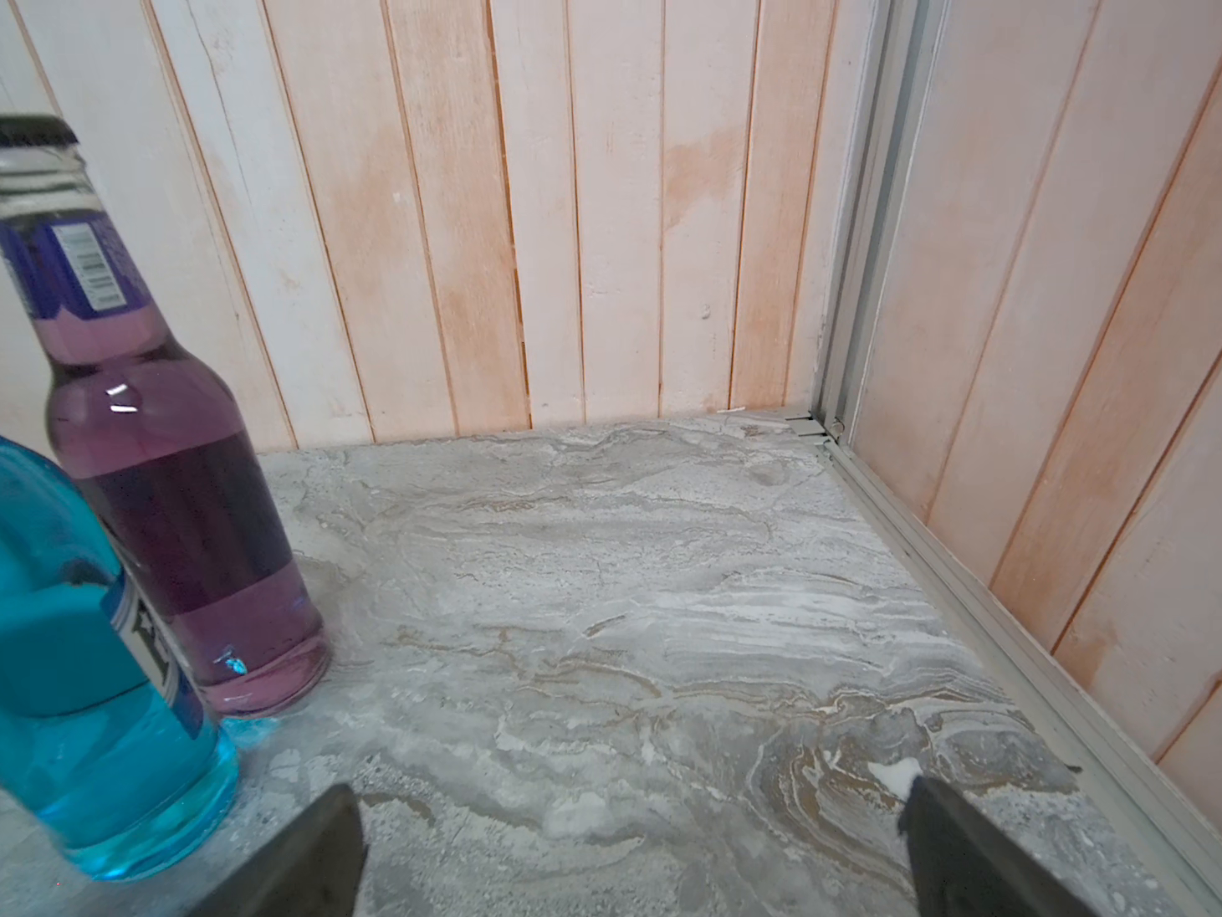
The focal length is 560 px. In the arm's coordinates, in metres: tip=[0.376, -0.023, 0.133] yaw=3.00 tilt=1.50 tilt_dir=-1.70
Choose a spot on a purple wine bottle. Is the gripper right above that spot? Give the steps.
Purple wine bottle: pixel (145, 420)
Where the gripper would land: below the picture
Error right in the picture: about -0.166 m
Error up in the picture: about 0.114 m
Picture right, in the arm's axes = (cos(yaw), sin(yaw)) = (cos(3.00), sin(3.00)) = (-0.990, 0.141)
Picture up, in the arm's axes = (-sin(yaw), cos(yaw)) = (-0.141, -0.990)
Move = error right * picture right + error up * picture up = -0.166 * (-0.990, 0.141) + 0.114 * (-0.141, -0.990) = (0.148, -0.136) m
New position = tip + move = (0.376, -0.023) + (0.148, -0.136) = (0.524, -0.159) m
Distance to move = sqrt(0.148^2 + (-0.136)^2) = 0.201 m
Lined up (within 0.02 m)? 0.201 >= 0.02, so no
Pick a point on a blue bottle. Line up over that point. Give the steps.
Blue bottle: pixel (17, 639)
Where the gripper would land: below the picture
Error right in the picture: about -0.169 m
Error up in the picture: about 0.053 m
Picture right, in the arm's axes = (cos(yaw), sin(yaw)) = (cos(3.00), sin(3.00)) = (-0.990, 0.141)
Picture up, in the arm's axes = (-sin(yaw), cos(yaw)) = (-0.141, -0.990)
Move = error right * picture right + error up * picture up = -0.169 * (-0.990, 0.141) + 0.053 * (-0.141, -0.990) = (0.160, -0.076) m
New position = tip + move = (0.376, -0.023) + (0.160, -0.076) = (0.536, -0.099) m
Distance to move = sqrt(0.160^2 + (-0.076)^2) = 0.177 m
Already lined up (within 0.02 m)? 0.177 >= 0.02, so no
